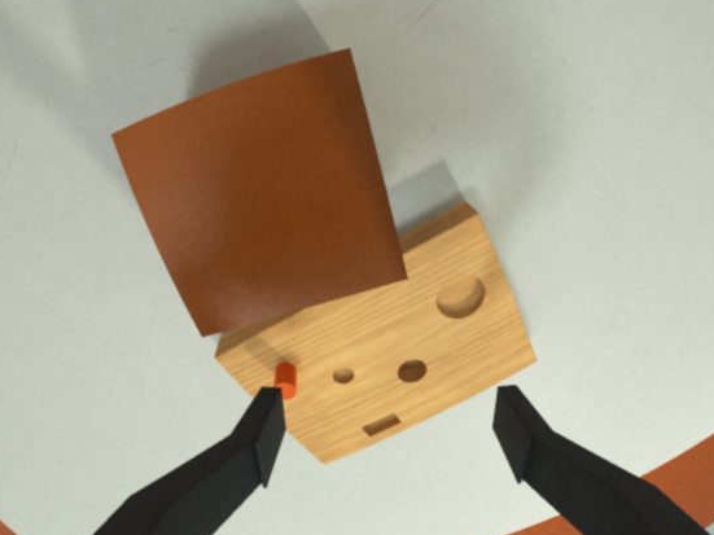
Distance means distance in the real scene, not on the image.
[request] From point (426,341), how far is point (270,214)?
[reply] 10cm
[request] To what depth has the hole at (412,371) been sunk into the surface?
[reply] 1cm
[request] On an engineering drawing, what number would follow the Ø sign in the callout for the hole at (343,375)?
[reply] 1cm
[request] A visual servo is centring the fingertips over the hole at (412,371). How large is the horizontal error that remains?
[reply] 3cm
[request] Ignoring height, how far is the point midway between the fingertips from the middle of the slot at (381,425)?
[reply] 5cm
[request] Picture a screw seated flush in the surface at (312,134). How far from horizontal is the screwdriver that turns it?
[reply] 90°
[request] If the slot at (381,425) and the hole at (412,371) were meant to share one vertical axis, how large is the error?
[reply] 4cm
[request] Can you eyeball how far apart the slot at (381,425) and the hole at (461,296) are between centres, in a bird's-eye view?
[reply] 8cm
